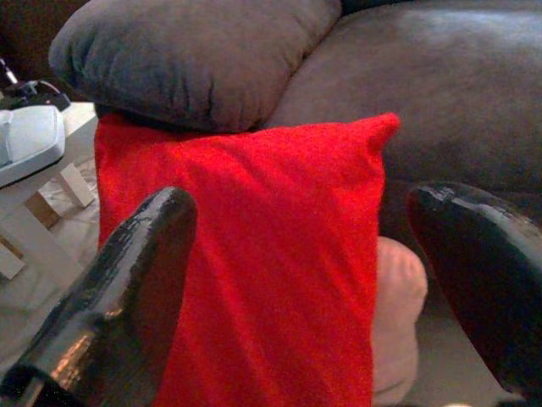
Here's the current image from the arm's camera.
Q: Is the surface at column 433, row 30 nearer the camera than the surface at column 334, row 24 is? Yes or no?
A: yes
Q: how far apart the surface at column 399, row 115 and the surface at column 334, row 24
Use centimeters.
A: About 24.0 centimetres, straight-line.
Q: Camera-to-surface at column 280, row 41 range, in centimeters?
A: It's 37.1 centimetres away.
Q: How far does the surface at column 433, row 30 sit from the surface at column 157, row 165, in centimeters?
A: 36.9 centimetres or so.
